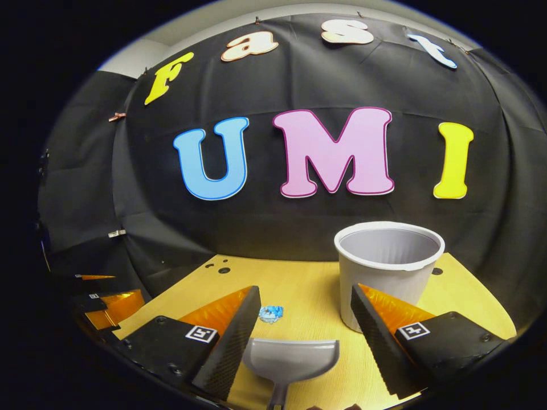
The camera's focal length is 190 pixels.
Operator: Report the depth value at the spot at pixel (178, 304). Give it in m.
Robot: Around 0.450 m.
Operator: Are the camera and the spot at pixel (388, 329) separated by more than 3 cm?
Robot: Yes.
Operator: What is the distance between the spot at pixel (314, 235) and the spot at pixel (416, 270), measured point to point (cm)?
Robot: Around 39.4 cm.
